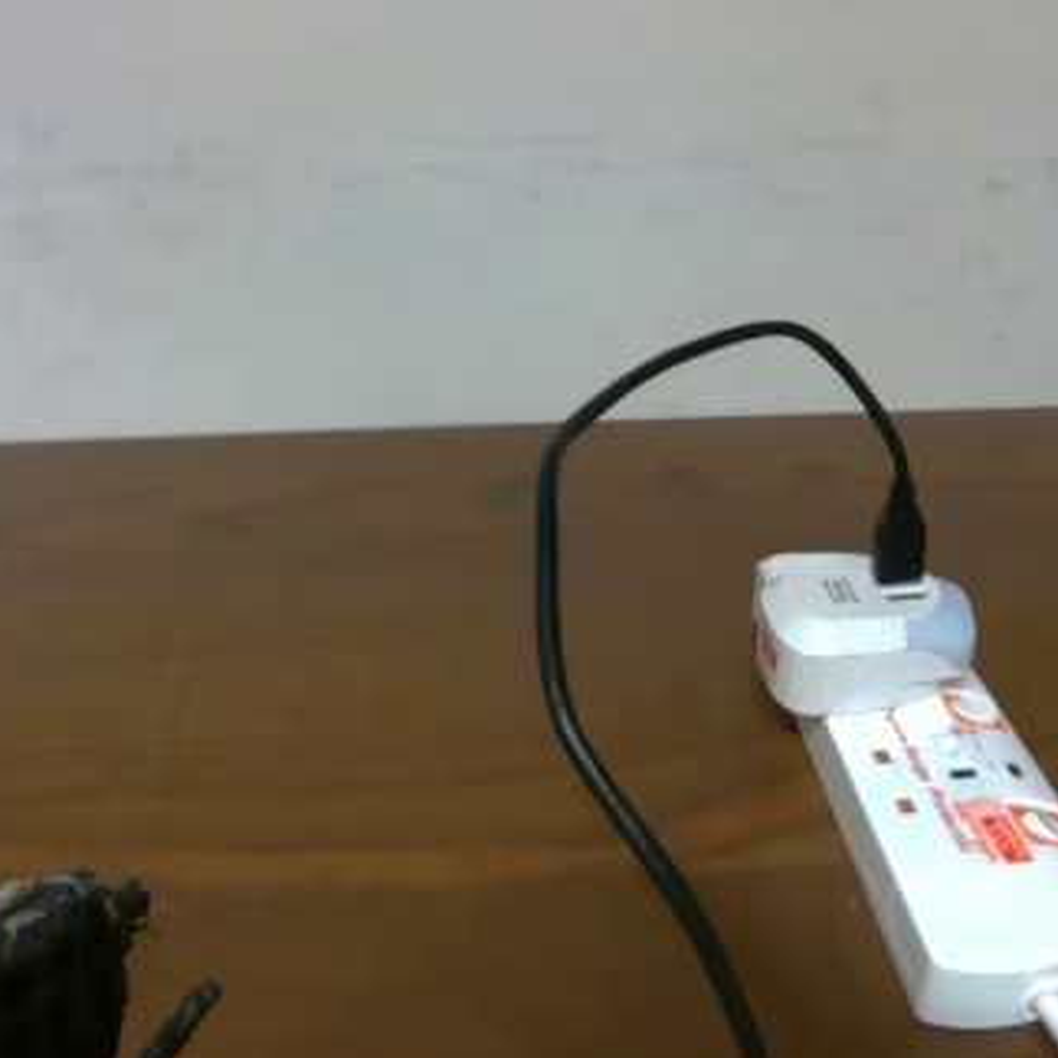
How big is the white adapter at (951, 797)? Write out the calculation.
Real span ≈ 15.2 cm
Endpoints: (842, 555), (1041, 997)
Apparent span = √((1041 - 842)² + (997 - 555)²) = 485 px
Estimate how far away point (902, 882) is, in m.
0.29
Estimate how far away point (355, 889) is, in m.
0.32
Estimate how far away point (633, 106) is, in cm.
54.2
